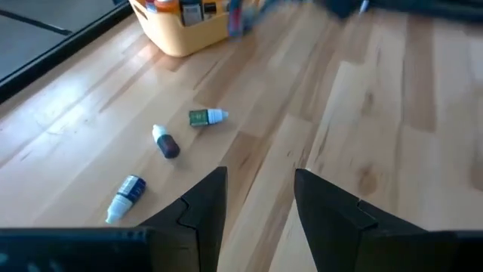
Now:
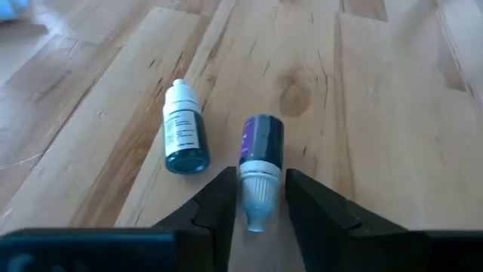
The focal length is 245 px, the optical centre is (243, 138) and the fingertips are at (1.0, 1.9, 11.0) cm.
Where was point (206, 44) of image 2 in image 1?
[317, 143]
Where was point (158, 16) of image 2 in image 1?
[289, 121]
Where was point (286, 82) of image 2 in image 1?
[362, 174]
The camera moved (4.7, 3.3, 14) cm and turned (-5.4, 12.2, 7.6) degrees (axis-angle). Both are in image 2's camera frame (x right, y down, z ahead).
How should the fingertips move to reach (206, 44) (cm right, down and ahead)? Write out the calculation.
Same point in image 1: (317, 143)
Lens distortion: small
Without the rotation = (317, 143) rotated by (5.4, -12.2, -7.6) degrees = (262, 114)
Disparity in y = 114 - 44 = 70 px
Pixels from centre = 114 - 138 = -24 px
Depth = (focal length * move down - pixels from centre * move ahead) / disparity = (245 * 3.3 - (-24) * 14) / 70 = (808.5 - (-336)) / 70 = 1144.5 / 70 = 16.4 cm
Right of the camera = (x - centre x) * depth / focal length = (206 - 243) * 16.4 / 245 = -2.5 cm
Down from the camera = (y - centre y) * depth / focal length = (44 - 138) * 16.4 / 245 = -6.3 cm
From the fingertips = (right, down, depth) - fingertips = (-2.5, -6.3, 16.4) - (1.0, 1.9, 11.0) = (-3.5, -8.2, 5.4) cm
Would the fingertips close on that exact spot? no
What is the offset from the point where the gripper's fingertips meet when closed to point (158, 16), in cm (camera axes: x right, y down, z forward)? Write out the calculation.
Same point in image 1: (289, 121)
Lens distortion: small
Without the rotation = (289, 121) rotated by (5.4, -12.2, -7.6) degrees = (232, 96)
Disparity in y = 96 - 16 = 80 px
Pixels from centre = 96 - 138 = -42 px
Depth = (focal length * move down - pixels from centre * move ahead) / disparity = (245 * 3.3 - (-42) * 14) / 80 = (808.5 - (-588)) / 80 = 1396.5 / 80 = 17.5 cm
Right of the camera = (x - centre x) * depth / focal length = (158 - 243) * 17.5 / 245 = -6.1 cm
Down from the camera = (y - centre y) * depth / focal length = (16 - 138) * 17.5 / 245 = -8.7 cm
From the fingertips = (right, down, depth) - fingertips = (-6.1, -8.7, 17.5) - (1.0, 1.9, 11.0) = (-7.1, -10.6, 6.5) cm
Would the fingertips close on that exact spot? no
